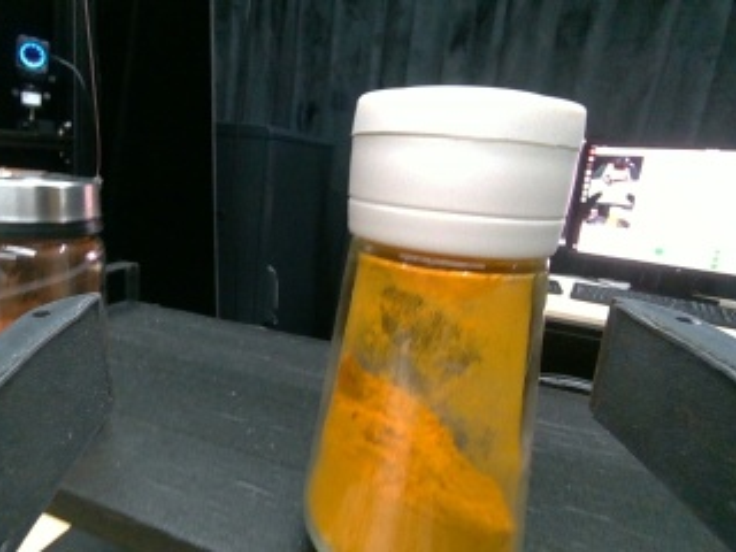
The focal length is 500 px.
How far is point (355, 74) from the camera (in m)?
2.22
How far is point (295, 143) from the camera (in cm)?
180.0
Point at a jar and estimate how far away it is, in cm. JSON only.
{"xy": [24, 254], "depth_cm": 17.2}
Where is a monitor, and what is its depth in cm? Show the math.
Location: (679, 210)
Endpoints: (680, 270), (685, 151)
Size in pixels = √((685 - 680)² + (270 - 151)²) = 119 px
Real size ≈ 38.5 cm
Distance from the camera = focal length × real size / size in pixels = 500 × 38.5 / 119 = 161.8 cm
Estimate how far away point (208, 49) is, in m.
1.27
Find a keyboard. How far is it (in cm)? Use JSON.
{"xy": [734, 318], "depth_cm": 141.1}
